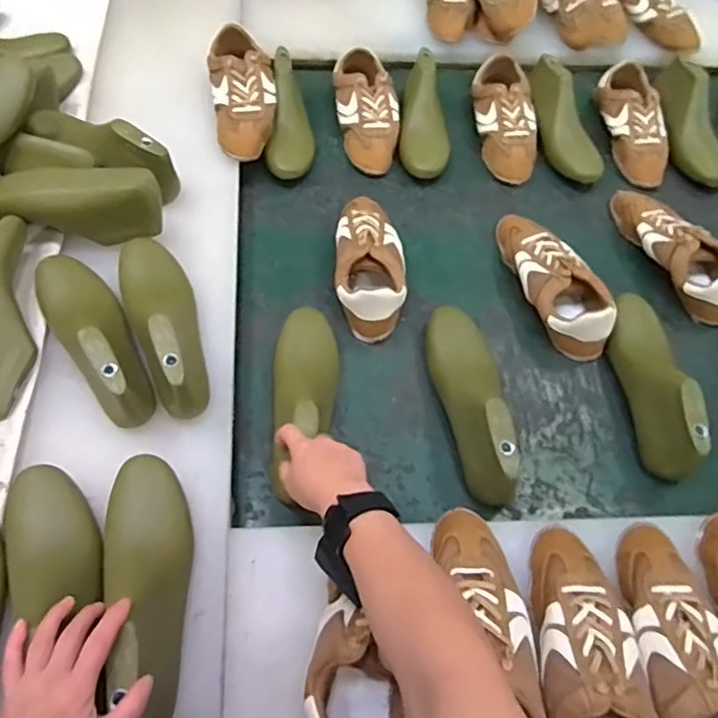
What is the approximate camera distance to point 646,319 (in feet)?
2.546

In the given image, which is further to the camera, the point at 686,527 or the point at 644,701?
the point at 686,527

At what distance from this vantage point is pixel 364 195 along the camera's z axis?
2.960 feet

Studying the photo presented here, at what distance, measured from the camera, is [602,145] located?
41.67 inches

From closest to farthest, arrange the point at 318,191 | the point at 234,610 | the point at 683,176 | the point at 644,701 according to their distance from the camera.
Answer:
the point at 644,701 < the point at 234,610 < the point at 318,191 < the point at 683,176

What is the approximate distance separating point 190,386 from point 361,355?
0.778ft

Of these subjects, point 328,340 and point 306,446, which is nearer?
point 306,446

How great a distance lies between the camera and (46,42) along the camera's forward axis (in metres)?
0.905

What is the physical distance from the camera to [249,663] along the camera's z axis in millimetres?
552

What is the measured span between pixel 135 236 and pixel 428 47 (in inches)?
25.40

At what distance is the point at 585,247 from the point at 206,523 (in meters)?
0.689

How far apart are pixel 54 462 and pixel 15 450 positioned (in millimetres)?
51

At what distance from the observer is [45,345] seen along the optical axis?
68.3 cm

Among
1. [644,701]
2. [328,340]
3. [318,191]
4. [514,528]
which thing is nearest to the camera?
[644,701]

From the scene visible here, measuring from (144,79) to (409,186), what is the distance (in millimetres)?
479

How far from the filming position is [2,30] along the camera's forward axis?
0.977m

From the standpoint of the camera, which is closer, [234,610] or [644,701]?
[644,701]

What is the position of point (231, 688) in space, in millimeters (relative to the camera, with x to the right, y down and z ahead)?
(-119, 307, 539)

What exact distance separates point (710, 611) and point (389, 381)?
0.410 meters

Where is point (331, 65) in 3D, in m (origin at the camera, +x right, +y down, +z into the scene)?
(-0.050, -0.521, 1.025)

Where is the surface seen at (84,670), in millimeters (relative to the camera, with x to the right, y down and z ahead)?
(-211, 239, 435)

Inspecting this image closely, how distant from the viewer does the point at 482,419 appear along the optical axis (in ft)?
2.170

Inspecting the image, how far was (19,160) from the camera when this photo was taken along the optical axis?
0.728m
